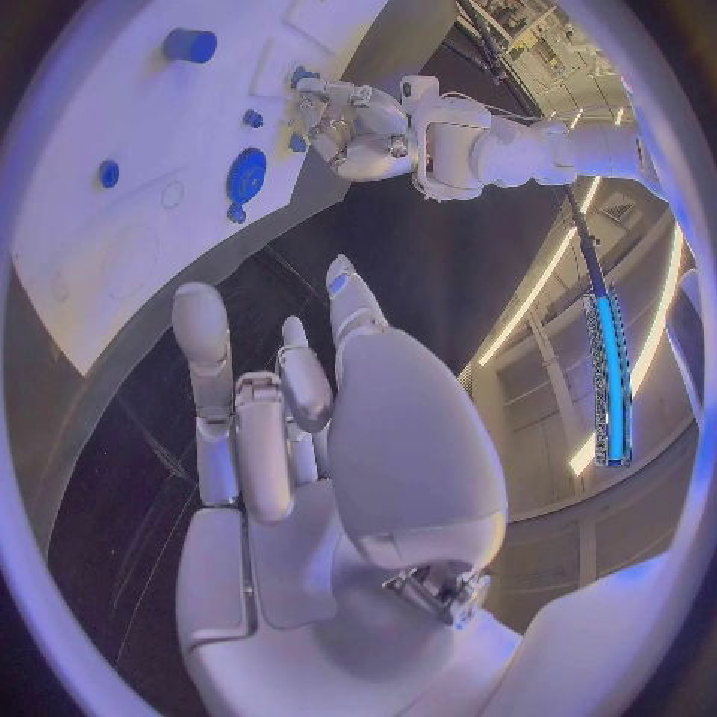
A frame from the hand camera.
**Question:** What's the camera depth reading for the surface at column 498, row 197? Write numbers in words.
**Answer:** twenty-nine inches

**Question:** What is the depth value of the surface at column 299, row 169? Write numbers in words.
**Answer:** twelve inches

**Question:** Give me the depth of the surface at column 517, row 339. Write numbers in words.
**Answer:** ninety-one inches

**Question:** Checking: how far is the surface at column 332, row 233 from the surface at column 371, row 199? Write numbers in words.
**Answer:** nine inches

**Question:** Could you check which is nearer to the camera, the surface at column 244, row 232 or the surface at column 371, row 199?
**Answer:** the surface at column 244, row 232

